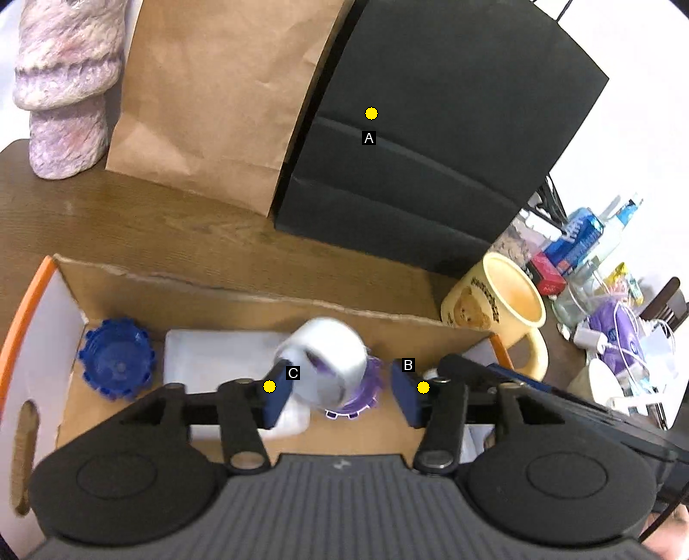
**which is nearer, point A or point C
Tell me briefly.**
Point C is closest.

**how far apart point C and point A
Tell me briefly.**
Close to 23.4 centimeters.

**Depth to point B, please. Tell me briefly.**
Close to 10.9 centimeters.

